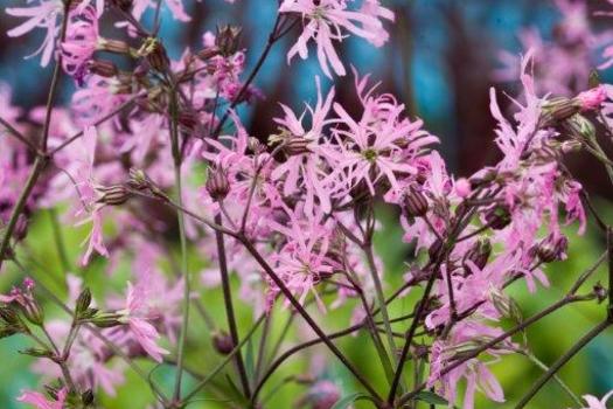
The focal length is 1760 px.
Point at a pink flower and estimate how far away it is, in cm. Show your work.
Pixel: (308, 158)
Opposite edges: (305, 210), (315, 77)
Size in the image = √((315 - 305)² + (210 - 77)²) = 133 px
Actual size ≈ 3.1 cm
Depth = focal length · actual size / size in the image = 1760 · 3.1 / 133 = 41.0 cm
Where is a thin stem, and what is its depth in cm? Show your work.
Pixel: (182, 242)
Opposite edges: (173, 90), (180, 396)
Size in the image = √((180 - 173)² + (396 - 90)²) = 306 px
Actual size ≈ 7.7 cm
Depth = focal length · actual size / size in the image = 1760 · 7.7 / 306 = 44.3 cm
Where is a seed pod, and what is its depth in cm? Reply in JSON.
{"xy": [558, 110], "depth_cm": 38.8}
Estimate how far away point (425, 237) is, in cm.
41.8
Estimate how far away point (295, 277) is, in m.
0.406
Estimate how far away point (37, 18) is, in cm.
45.9
